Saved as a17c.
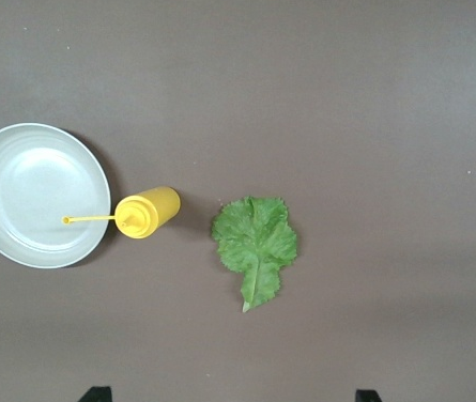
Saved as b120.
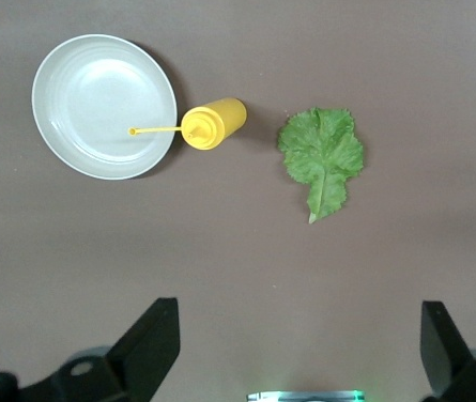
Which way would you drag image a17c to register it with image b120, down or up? up
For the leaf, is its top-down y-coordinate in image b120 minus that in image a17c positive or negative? negative
